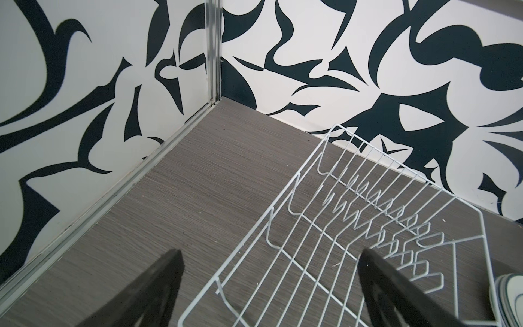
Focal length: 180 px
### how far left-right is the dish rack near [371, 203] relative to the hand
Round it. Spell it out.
twenty-six centimetres to the right

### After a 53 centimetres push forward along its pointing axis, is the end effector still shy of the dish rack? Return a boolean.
false

